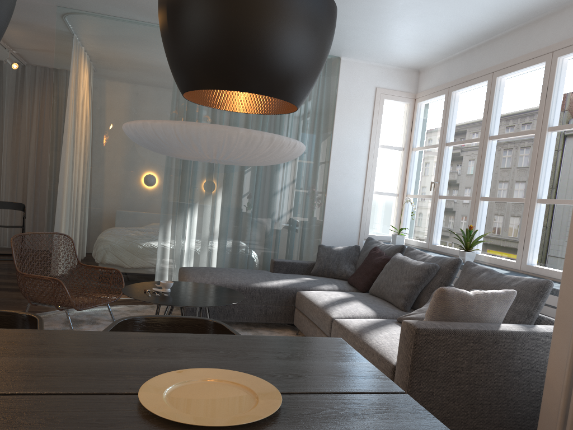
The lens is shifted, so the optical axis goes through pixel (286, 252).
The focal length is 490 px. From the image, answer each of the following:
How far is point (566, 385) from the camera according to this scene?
2.15m

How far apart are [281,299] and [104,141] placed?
240 cm

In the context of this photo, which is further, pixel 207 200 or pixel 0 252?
pixel 0 252

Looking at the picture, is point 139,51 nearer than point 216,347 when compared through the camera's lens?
No

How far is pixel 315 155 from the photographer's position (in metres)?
5.47

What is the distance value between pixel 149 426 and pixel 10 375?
46cm

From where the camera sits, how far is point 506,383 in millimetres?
2535

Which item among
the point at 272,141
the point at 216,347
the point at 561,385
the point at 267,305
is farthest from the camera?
the point at 267,305

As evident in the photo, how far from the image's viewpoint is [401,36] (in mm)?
4566

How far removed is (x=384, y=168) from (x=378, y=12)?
96.8ft

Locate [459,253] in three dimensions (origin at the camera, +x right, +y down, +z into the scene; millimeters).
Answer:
(1494, 14, 4282)

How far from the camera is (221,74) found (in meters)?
1.02

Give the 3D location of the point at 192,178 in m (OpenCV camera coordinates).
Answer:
(-0.99, -0.77, 5.18)

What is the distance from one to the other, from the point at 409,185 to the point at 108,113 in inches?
775

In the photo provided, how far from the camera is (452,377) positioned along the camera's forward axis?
8.05 ft

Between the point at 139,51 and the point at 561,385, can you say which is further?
the point at 139,51

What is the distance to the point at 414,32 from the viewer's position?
14.6 ft

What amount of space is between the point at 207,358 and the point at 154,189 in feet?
12.6

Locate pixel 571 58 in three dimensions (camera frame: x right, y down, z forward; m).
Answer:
(17.63, -12.00, 30.66)

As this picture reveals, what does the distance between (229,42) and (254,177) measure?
4367 millimetres

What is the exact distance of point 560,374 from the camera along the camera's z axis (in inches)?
87.7

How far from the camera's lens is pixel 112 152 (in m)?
4.96

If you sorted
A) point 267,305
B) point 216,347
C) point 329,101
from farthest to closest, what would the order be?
point 329,101
point 267,305
point 216,347
